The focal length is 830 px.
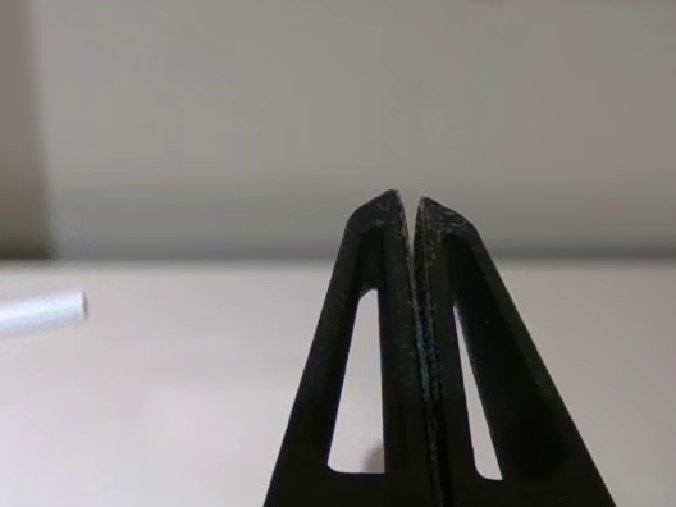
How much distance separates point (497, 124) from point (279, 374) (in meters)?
0.140

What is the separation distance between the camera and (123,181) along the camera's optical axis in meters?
0.345

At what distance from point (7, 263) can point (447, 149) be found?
0.202 m

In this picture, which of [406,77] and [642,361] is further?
[642,361]

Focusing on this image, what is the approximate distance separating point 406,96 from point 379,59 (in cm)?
2.3

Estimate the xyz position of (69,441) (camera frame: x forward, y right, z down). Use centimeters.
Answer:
(29.6, -9.5, 6.7)

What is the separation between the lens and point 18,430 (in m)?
0.294

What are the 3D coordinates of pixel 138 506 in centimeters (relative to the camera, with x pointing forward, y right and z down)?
(28.7, -6.9, 8.7)

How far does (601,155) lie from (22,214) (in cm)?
25.8

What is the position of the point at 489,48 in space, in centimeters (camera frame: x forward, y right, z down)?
(32.3, 5.9, -8.0)

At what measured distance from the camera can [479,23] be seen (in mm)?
312

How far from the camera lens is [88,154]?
1.083ft

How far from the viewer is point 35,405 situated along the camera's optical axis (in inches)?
11.85

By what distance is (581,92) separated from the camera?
13.80 inches

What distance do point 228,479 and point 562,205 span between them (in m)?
0.212

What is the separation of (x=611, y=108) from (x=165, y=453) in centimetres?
23.4

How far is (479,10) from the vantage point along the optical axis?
0.308m

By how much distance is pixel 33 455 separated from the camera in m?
0.290

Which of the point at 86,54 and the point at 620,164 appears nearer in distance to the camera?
the point at 86,54

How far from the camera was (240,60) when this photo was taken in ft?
1.008
